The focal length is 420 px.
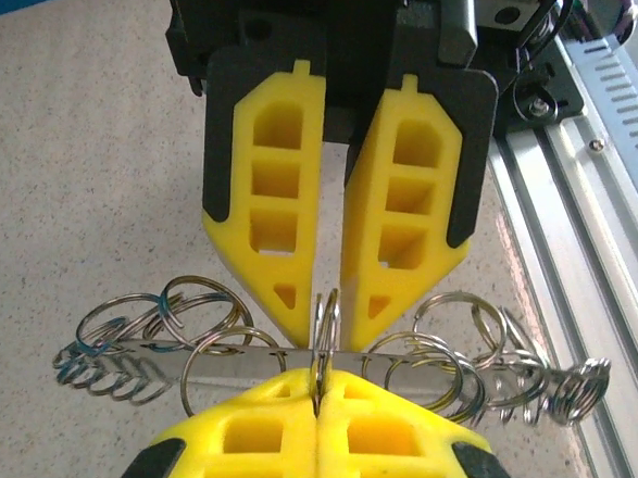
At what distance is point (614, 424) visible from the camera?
0.253 m

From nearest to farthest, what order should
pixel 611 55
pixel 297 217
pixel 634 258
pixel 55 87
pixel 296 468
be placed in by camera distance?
pixel 296 468, pixel 297 217, pixel 634 258, pixel 611 55, pixel 55 87

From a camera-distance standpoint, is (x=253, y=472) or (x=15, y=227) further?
(x=15, y=227)

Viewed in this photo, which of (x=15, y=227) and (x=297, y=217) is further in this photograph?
(x=15, y=227)

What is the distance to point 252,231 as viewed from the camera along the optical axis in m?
0.100

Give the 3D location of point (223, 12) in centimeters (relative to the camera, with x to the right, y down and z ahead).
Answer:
(-2.3, -5.5, 10.2)

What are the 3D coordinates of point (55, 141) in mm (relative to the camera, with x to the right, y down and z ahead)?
(-279, -103, 440)

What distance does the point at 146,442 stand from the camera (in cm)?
30.3

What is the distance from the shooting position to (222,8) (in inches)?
3.97

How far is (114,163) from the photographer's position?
41.1 centimetres

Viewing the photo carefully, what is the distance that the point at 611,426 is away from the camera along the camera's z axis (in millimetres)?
253

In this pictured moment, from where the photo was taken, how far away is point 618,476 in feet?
0.799

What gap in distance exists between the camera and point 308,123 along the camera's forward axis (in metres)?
0.094

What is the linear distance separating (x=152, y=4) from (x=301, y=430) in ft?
1.849

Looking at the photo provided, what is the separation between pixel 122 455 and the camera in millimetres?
302

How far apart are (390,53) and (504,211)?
0.835ft

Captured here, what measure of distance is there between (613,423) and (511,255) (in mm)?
117

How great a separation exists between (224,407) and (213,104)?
0.062 m

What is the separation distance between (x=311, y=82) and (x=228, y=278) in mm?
265

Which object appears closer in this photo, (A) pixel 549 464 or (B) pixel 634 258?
(A) pixel 549 464

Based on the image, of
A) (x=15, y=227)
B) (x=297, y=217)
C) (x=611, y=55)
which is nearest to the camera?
(x=297, y=217)

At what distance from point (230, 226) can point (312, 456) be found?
52 millimetres

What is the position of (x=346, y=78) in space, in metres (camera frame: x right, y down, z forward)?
(0.008, -0.046, 0.122)
